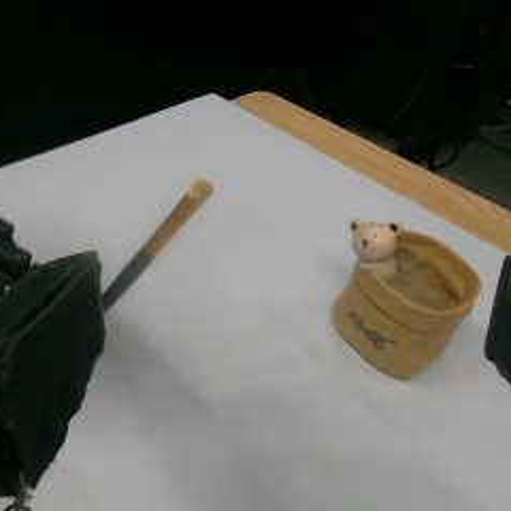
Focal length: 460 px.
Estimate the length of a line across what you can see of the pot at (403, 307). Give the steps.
True size ~ 9.7 cm
Edge pixels: (365, 359), (426, 237)
Size in the image = sqrt((426 - 365)**2 + (359 - 237)**2) = 136 px
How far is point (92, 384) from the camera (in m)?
0.319
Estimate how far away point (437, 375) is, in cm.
33.2
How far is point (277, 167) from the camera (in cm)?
51.5
